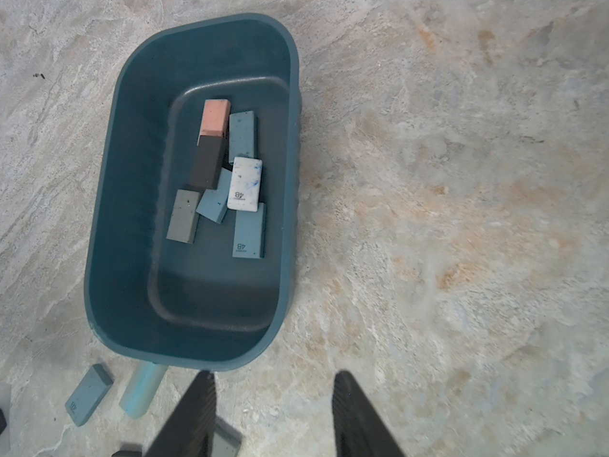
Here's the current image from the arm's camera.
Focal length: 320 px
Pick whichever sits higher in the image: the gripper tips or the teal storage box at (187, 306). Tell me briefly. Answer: In the image, the teal storage box at (187, 306) appears higher than the gripper tips.
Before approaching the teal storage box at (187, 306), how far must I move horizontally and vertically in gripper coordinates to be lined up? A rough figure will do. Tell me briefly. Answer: It's 8 cm to the left and 12 cm down.
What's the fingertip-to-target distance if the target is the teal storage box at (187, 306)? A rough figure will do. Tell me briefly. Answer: About 21 cm.
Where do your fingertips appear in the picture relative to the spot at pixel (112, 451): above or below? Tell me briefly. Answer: The fingertips appear above the spot at pixel (112, 451) in the picture.
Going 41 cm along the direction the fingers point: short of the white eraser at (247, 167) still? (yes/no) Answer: No
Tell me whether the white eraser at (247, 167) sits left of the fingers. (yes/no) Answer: Yes
